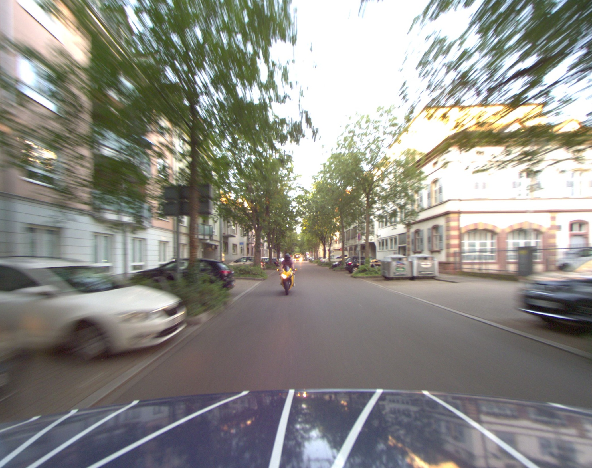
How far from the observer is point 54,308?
363cm

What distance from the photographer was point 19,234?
8271mm

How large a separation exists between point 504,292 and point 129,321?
12902mm

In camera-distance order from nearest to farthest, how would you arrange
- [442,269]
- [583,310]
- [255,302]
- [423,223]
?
1. [583,310]
2. [255,302]
3. [442,269]
4. [423,223]

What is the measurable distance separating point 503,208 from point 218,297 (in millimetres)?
20615

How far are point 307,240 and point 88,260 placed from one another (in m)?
55.6

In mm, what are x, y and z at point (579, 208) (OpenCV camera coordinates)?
(19820, -1680, 18728)

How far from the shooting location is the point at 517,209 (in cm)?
1870

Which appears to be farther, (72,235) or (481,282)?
(481,282)

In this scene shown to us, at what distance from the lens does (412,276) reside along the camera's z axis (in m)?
15.9

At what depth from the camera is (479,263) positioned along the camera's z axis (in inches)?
724

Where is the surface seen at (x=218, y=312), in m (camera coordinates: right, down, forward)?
(-2.23, 2.24, 7.19)

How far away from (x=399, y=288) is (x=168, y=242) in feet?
50.1

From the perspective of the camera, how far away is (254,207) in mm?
18671

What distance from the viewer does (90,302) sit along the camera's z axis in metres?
3.96

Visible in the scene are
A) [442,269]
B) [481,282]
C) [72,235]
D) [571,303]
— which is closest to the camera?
[571,303]

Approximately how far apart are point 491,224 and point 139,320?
21915 millimetres

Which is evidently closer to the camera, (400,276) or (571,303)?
(571,303)

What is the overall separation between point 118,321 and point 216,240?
1034 inches

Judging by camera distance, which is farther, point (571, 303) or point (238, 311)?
point (238, 311)

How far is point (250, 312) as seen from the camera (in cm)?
779

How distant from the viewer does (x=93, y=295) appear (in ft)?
14.3

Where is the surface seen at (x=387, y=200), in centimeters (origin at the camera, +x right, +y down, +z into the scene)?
(627, -220, 1822)
